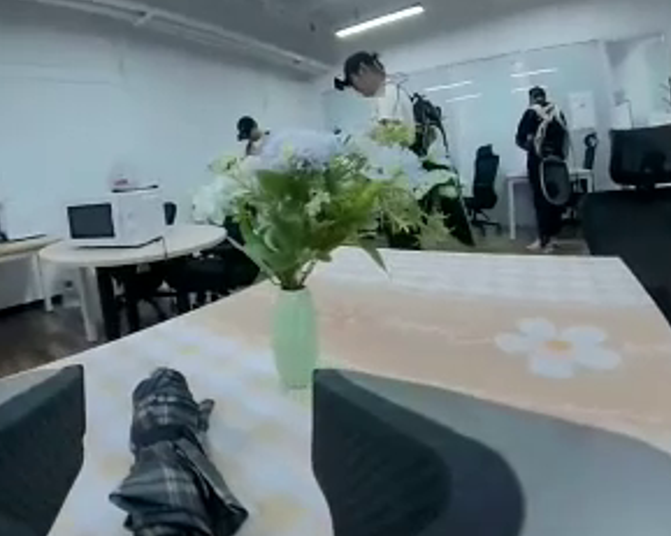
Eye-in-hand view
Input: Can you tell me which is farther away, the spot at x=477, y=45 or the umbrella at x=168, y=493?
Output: the spot at x=477, y=45
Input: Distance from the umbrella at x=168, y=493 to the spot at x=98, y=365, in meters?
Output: 0.33 m
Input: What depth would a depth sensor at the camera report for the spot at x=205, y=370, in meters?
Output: 0.51 m
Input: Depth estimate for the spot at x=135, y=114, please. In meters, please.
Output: 3.34 m
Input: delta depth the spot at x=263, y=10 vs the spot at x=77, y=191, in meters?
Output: 1.88 m
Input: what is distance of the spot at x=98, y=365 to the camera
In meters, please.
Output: 0.47 m
